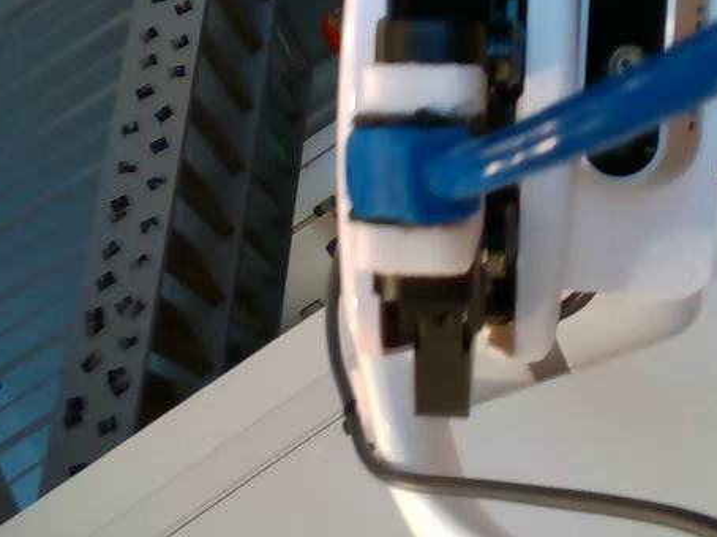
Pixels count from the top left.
the spot at pixel (0, 302) observed depth: 3.92 metres.
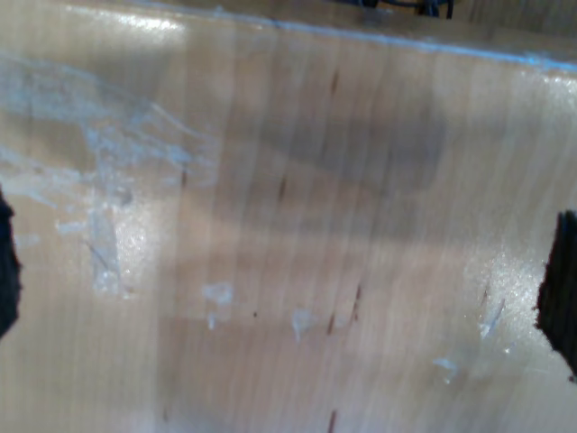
the spot at pixel (68, 324) observed depth: 0.13 metres.
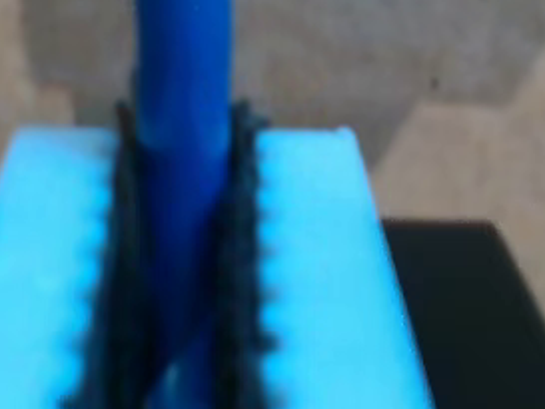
the spot at pixel (498, 2) observed depth: 0.11 metres.
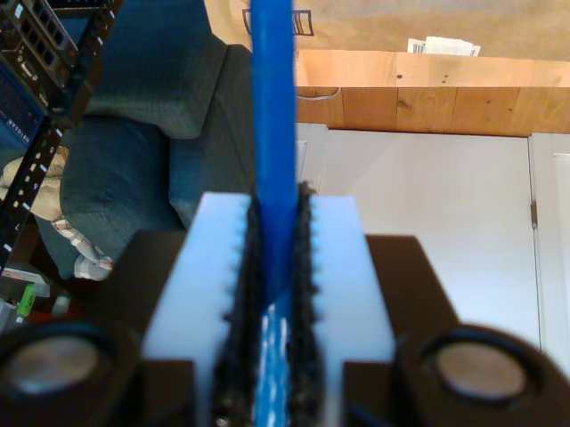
the spot at pixel (34, 294) observed depth: 2.92 metres.
